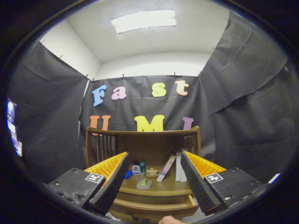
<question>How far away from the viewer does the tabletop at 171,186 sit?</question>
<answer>40.2 centimeters.</answer>
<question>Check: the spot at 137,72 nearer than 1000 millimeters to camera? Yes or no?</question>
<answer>No.</answer>
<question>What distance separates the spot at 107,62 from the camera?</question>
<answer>248.8 centimeters.</answer>
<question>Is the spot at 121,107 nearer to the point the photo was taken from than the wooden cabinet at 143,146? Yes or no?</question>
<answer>No.</answer>
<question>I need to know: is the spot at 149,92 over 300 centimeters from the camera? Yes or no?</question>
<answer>No.</answer>
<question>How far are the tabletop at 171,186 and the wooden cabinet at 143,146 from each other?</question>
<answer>39.9 centimeters.</answer>
